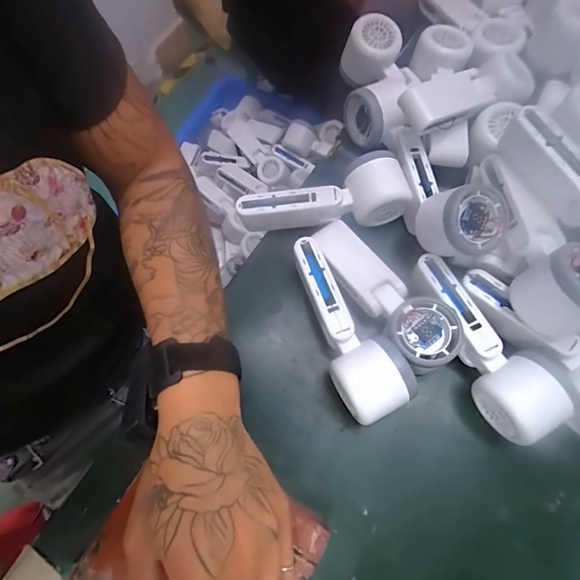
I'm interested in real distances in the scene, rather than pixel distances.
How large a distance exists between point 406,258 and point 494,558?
0.915 ft

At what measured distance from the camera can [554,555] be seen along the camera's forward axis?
11.15 inches

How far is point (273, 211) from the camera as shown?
1.155 feet

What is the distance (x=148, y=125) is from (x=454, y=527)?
1.342 feet

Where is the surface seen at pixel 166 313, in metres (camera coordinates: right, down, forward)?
(-0.094, 0.018, 0.282)

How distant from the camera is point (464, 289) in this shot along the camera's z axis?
322 millimetres

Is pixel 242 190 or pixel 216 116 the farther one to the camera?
pixel 216 116

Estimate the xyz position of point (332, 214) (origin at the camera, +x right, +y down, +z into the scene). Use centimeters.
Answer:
(4.2, -7.4, 36.4)

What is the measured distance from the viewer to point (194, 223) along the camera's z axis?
0.318 metres

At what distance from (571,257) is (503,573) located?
0.244 m

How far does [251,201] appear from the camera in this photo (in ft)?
1.179

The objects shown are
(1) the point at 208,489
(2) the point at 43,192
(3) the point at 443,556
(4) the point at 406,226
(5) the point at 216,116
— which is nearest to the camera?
(1) the point at 208,489

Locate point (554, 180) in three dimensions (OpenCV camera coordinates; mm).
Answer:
(208, -86, 290)

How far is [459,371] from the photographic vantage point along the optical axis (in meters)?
0.331

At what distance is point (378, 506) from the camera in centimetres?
30.4

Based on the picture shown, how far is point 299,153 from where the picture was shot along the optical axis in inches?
27.86

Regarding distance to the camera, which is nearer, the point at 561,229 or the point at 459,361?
the point at 561,229

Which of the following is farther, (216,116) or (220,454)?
(216,116)

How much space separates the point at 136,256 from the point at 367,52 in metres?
0.317

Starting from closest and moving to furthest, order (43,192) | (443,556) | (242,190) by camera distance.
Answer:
(43,192) < (443,556) < (242,190)

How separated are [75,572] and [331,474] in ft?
0.652

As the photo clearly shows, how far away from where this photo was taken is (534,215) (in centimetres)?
30.6

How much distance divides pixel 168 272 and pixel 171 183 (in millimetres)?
83
